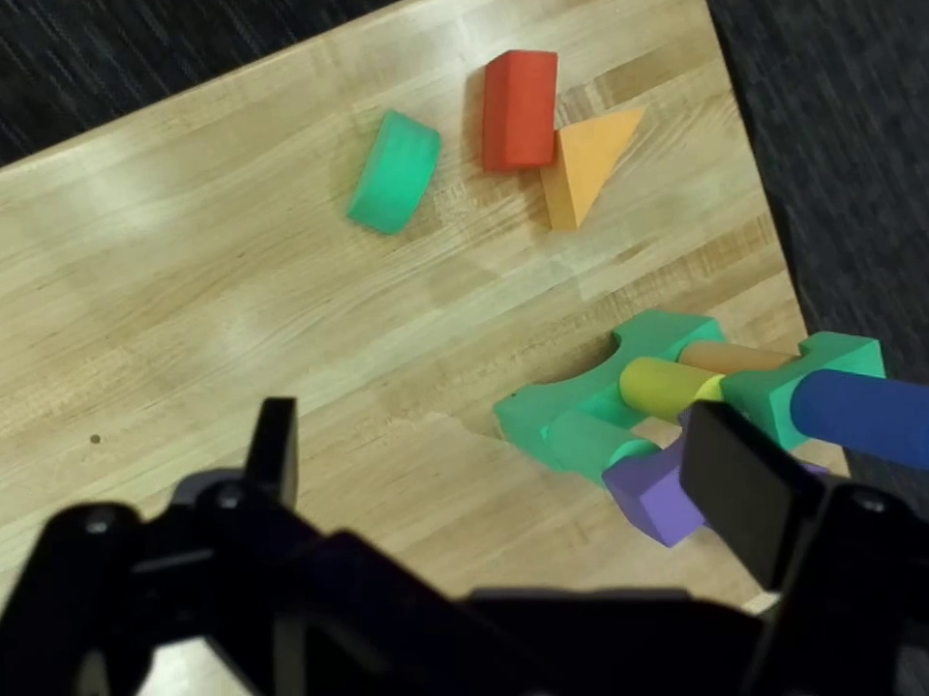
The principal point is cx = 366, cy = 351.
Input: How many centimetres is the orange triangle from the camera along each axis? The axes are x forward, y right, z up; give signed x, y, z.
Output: [49.8, 15.7, 12.9]
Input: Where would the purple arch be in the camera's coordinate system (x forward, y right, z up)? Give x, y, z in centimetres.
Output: [37.1, 15.5, -7.4]
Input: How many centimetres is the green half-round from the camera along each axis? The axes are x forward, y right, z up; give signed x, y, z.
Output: [46.5, 2.1, 11.4]
